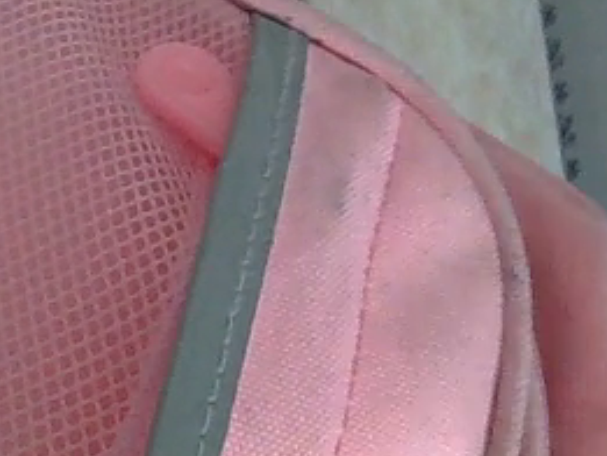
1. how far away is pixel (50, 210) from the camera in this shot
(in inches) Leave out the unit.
5.6
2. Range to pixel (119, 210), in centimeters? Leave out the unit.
14.4
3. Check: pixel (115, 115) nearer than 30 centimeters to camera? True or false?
true
